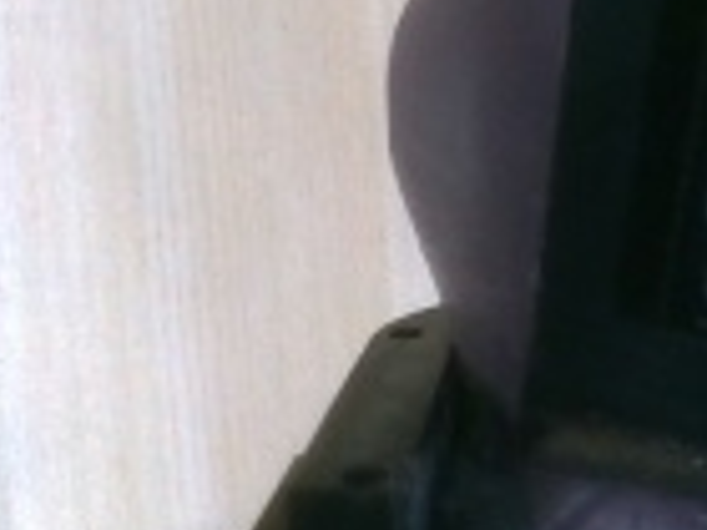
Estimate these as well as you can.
What's the z-distance of the point at (x=83, y=502) from the camera?
0.180 meters.
What's the z-distance of the point at (x=366, y=224) from the camera?
0.224 meters.
What's the z-distance of the point at (x=22, y=290) from the camera?
0.178 meters.
What's the z-distance of the point at (x=315, y=194) from the camera?
0.216 meters.
What's the z-distance of the point at (x=169, y=174) from the camera?
0.197 meters.
What's the z-distance of the point at (x=199, y=482) from the camera?
0.193 meters.
Can you tell how far the point at (x=174, y=421) is from the camera?
0.191 meters.
